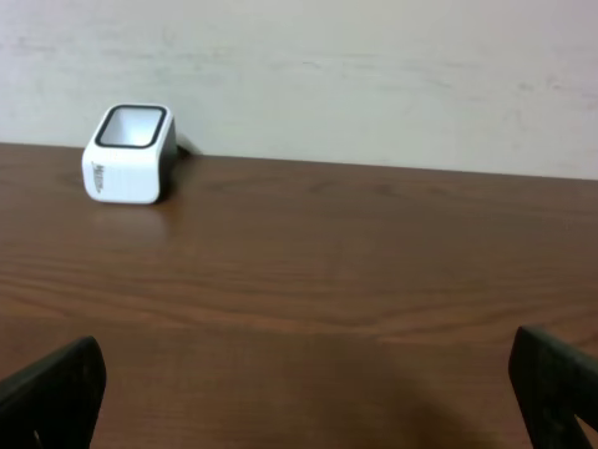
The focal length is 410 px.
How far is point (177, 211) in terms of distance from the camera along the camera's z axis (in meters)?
0.468

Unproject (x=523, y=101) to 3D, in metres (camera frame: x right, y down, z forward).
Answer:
(0.308, -0.168, 0.548)

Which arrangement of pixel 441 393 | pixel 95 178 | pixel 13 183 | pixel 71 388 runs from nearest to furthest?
pixel 71 388, pixel 441 393, pixel 95 178, pixel 13 183

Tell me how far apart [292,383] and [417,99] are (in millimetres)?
429

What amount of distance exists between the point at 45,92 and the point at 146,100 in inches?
5.83

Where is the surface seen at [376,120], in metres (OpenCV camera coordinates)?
(0.111, -0.148, 0.573)

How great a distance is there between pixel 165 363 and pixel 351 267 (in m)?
0.190

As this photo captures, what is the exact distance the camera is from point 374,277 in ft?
1.252

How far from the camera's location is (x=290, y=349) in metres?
0.304

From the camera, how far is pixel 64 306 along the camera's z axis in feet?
1.086

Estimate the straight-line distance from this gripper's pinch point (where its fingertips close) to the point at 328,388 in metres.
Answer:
0.199

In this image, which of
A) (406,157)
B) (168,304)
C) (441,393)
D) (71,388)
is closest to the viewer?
(71,388)

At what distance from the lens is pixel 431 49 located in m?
0.521

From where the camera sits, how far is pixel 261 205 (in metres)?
0.491

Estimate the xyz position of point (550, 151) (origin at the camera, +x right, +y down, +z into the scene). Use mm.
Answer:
(365, -106, 582)

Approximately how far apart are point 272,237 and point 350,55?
275 mm

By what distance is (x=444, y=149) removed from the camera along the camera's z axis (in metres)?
0.588

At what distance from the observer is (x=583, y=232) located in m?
0.470

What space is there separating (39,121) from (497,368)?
670 millimetres

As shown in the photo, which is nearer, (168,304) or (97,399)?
(97,399)

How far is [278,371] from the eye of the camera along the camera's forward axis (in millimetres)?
287

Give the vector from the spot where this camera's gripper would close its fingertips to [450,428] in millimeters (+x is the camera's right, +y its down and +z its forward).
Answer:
(96, 95, 160)

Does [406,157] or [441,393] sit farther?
[406,157]

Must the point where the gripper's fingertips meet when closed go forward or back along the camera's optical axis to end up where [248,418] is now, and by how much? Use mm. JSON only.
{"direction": "forward", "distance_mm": 161}

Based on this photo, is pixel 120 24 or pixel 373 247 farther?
pixel 120 24

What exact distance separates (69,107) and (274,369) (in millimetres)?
518

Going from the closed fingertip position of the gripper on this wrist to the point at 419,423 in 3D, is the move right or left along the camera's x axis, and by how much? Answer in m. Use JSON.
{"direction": "right", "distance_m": 0.077}
